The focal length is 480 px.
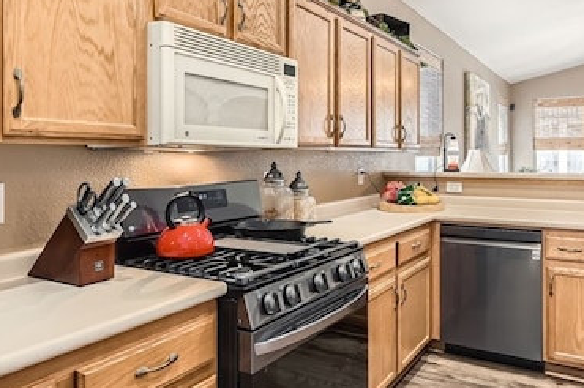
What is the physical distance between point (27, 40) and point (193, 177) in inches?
40.1

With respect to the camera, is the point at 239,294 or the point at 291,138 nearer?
the point at 239,294

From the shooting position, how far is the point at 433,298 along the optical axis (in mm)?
3100

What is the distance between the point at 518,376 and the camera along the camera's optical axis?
285 cm

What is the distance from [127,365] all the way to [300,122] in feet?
4.73

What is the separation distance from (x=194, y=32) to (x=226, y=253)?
81cm

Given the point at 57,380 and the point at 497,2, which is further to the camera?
the point at 497,2

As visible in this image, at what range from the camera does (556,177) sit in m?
3.24

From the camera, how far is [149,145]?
1.67 meters

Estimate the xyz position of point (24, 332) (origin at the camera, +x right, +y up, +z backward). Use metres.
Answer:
(-0.58, -0.30, -1.14)

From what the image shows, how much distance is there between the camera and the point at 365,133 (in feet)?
9.51

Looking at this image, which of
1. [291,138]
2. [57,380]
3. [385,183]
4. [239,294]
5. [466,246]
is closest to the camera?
[57,380]

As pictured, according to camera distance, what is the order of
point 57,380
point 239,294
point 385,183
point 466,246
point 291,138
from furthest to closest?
point 385,183 → point 466,246 → point 291,138 → point 239,294 → point 57,380

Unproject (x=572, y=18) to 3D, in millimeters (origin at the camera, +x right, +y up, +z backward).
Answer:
(3206, 2011, -5104)

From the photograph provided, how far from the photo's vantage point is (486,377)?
9.34ft

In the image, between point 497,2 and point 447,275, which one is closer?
point 447,275

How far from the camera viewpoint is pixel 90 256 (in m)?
1.52

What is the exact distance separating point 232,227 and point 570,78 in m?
7.78

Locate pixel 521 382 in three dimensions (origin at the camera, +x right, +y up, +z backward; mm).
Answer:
(1351, -1100, -2773)

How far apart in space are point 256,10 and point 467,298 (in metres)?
2.15

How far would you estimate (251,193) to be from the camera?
2.47 metres

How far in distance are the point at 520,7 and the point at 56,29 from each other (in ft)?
15.0

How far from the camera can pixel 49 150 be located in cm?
169
